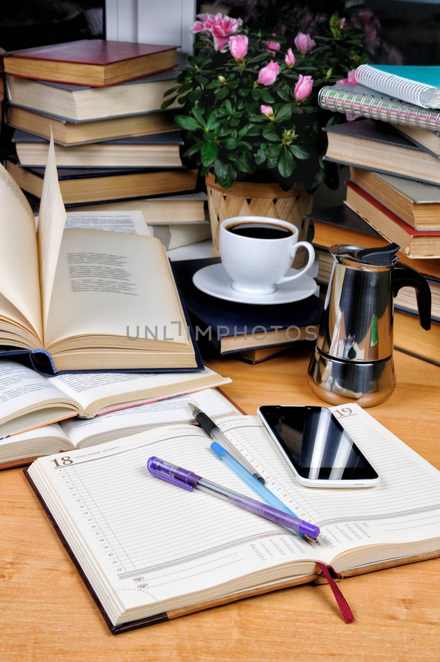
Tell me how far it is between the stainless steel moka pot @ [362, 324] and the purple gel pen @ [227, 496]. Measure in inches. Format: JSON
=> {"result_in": 8.0}
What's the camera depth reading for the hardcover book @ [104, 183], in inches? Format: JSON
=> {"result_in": 43.1}
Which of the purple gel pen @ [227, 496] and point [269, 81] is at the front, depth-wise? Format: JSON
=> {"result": "purple gel pen @ [227, 496]"}
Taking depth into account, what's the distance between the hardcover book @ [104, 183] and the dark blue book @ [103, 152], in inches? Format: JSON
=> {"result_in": 1.4}
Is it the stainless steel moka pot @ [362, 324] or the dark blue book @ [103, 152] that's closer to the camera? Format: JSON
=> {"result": "stainless steel moka pot"}
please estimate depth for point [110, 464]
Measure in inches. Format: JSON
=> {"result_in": 29.2}
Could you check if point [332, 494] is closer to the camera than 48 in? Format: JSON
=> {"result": true}
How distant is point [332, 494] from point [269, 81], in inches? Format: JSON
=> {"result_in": 17.9}
